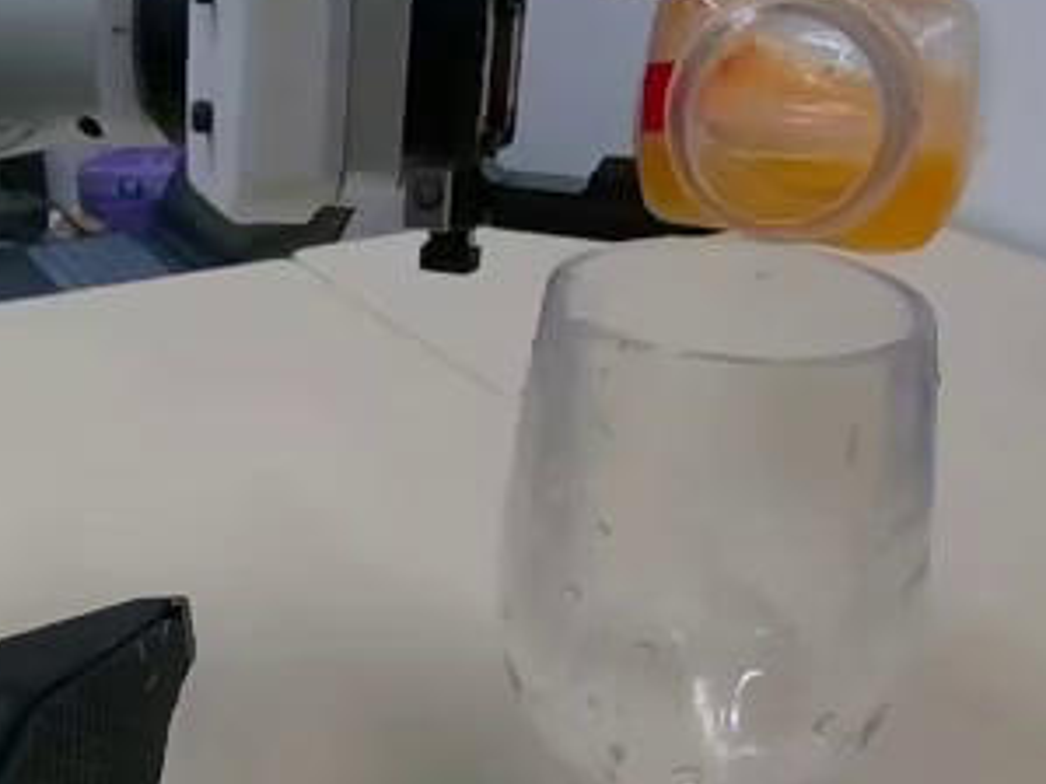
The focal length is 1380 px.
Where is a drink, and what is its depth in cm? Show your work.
Position in the image: (809, 120)
Opposite edges: (642, 85), (978, 130)
Size in the image = sqrt((978 - 642)^2 + (130 - 85)^2) = 339 px
Actual size: about 5.6 cm
Distance from the camera = focal length * actual size / size in the image = 1380 * 5.6 / 339 = 22.8 cm
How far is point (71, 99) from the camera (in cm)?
28.3
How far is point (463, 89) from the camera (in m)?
0.264
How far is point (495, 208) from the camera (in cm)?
28.4
